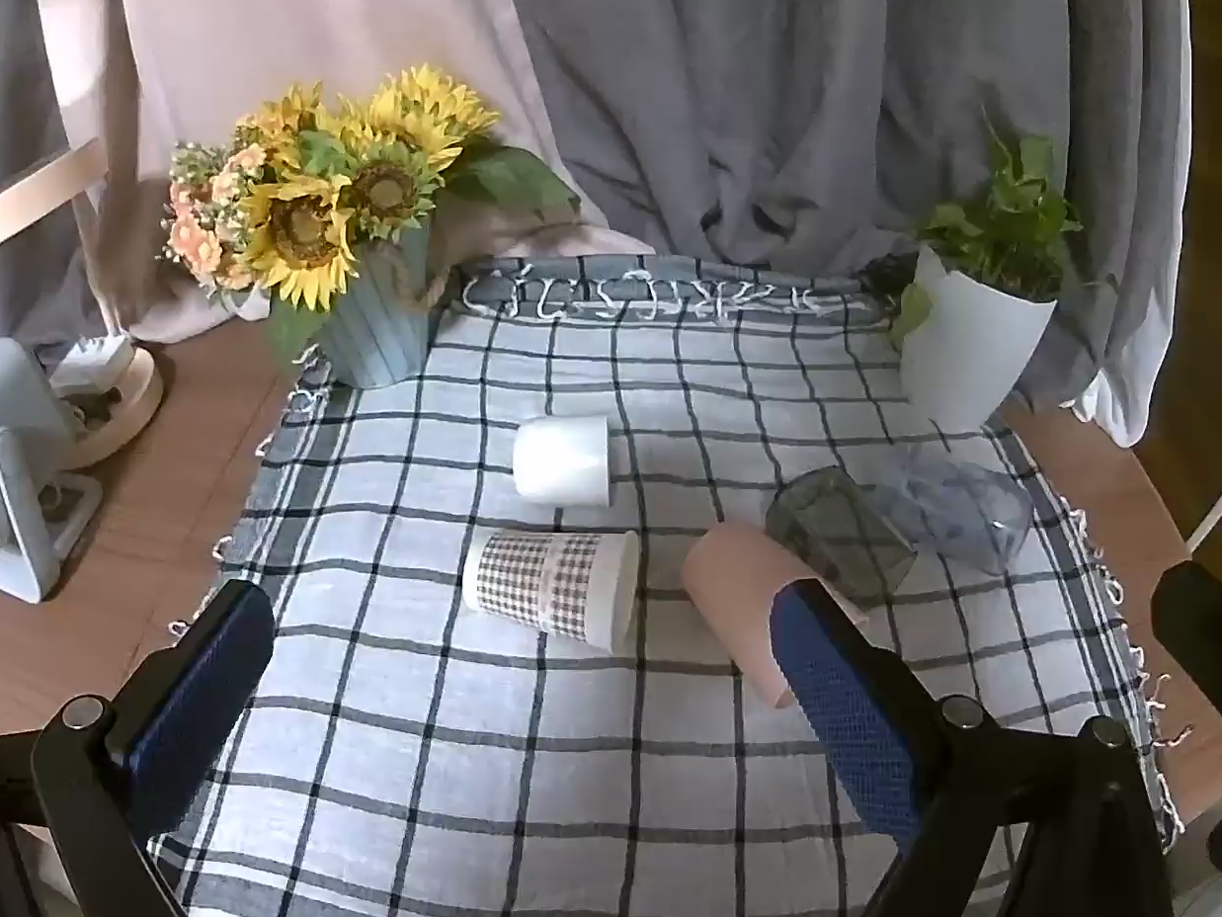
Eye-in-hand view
Input: From where the camera stands, is the checked cloth at pixel (448, 800) or the white cup at pixel (558, 452) closer?
Options: the white cup | the checked cloth
Output: the checked cloth
Input: How wide should I open the fingers to get around the white cup at pixel (558, 452)?
Options: 6.5 cm | 3.1 cm
Output: 6.5 cm
